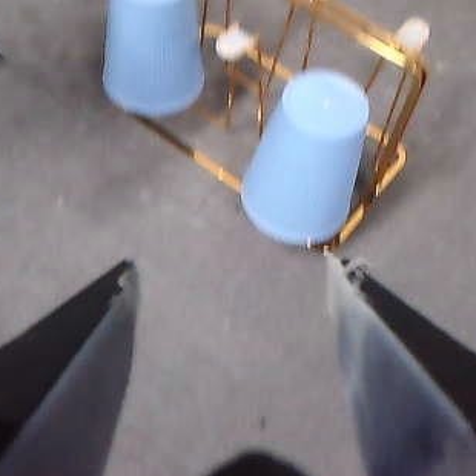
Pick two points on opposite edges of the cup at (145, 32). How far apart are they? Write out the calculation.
Real size: about 6.5 cm
Edge pixels: (106, 32), (197, 32)
Size in the image = 197 - 106 = 91 px
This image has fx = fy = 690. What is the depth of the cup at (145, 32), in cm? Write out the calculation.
Distance from the camera = focal length * real size / size in the image = 690 * 6.5 / 91 = 49.3 cm
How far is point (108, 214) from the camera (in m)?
0.535
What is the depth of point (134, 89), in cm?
52.0
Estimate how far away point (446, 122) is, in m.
0.617
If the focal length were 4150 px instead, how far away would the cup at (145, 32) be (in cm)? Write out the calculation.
Distance from the camera = focal length * real size / size in the image = 4150 * 6.5 / 91 = 296.4 cm
